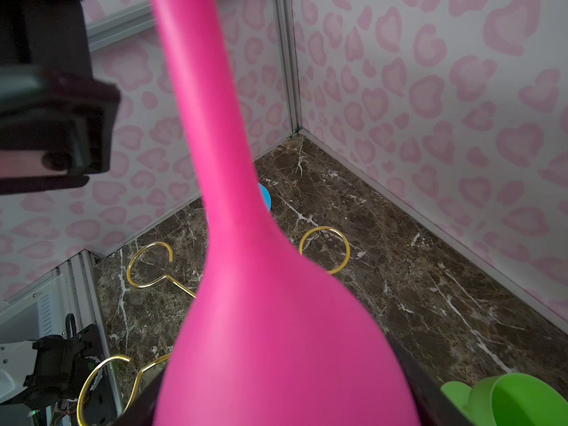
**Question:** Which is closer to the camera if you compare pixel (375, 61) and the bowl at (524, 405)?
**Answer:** The bowl at (524, 405).

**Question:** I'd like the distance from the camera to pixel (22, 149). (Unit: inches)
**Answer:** 3.6 in.

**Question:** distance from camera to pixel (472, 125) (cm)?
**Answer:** 39.7 cm.

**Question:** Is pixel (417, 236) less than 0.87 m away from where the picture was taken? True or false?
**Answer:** True.

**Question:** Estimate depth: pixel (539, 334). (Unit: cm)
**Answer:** 41.1 cm.

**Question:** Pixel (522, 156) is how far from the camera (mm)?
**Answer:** 361 mm.

